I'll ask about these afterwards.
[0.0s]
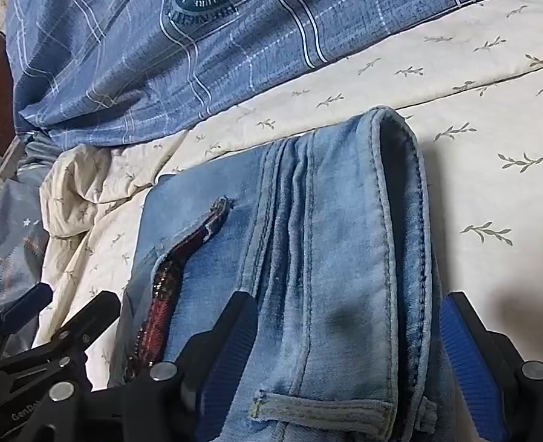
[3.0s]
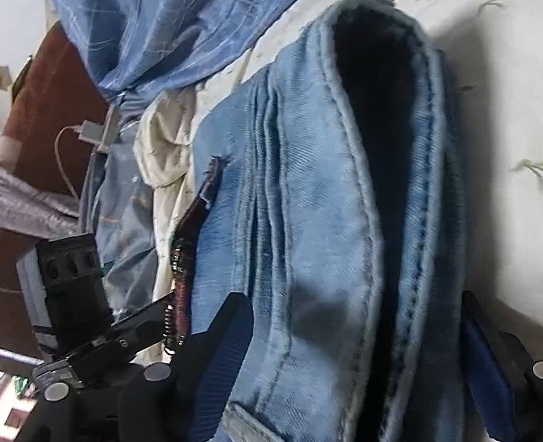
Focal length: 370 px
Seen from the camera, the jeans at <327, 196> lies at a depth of 11.0cm.
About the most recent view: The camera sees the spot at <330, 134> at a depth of 10.3cm.
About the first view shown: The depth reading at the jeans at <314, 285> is 16.4cm.
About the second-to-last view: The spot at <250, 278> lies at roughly 17.9cm from the camera.
